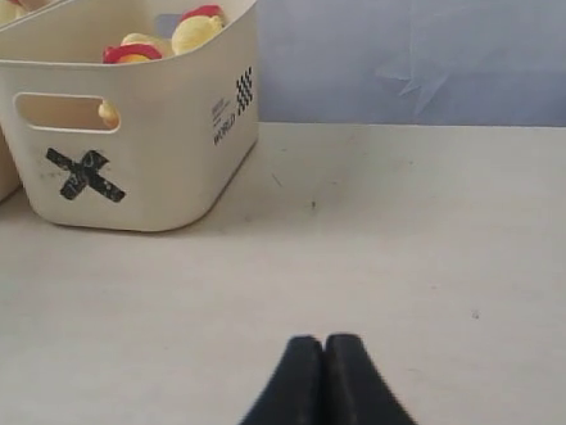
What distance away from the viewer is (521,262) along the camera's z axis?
44.5 centimetres

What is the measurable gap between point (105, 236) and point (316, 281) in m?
0.18

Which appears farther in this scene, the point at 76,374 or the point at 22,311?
the point at 22,311

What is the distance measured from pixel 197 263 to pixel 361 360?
1.239 ft

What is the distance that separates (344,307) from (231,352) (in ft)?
0.26

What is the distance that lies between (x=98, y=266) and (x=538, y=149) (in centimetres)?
41.2

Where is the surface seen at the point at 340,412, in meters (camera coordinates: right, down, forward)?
(0.008, 0.028, 0.088)

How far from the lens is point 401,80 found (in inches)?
30.23

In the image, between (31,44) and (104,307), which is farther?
(31,44)

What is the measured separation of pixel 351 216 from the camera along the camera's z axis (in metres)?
0.51

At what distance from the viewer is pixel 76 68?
43.4 centimetres

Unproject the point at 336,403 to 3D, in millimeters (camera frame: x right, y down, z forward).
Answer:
(8, 27, 91)

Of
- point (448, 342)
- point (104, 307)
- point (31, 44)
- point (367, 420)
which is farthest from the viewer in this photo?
point (31, 44)

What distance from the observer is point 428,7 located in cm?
71.8

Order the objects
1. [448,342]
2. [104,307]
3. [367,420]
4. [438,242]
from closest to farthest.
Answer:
1. [367,420]
2. [448,342]
3. [104,307]
4. [438,242]

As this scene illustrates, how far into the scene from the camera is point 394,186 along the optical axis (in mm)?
553

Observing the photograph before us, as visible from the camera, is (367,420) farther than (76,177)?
No

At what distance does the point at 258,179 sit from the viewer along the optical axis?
581 millimetres

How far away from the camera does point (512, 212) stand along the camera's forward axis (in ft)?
1.65

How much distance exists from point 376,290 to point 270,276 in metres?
0.08

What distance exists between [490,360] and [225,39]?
12.20 inches

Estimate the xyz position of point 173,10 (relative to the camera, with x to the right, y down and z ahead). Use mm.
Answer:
(-110, -204, 652)

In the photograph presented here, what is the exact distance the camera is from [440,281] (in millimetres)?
432
